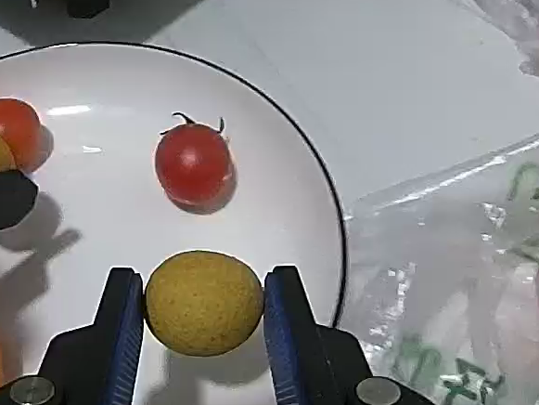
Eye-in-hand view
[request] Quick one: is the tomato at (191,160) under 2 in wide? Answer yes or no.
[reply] yes
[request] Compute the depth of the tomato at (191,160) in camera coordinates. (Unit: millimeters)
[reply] 189 mm
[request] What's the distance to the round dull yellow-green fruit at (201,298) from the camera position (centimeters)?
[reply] 11.3 cm
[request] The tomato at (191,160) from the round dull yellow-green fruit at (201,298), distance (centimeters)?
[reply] 8.0 cm
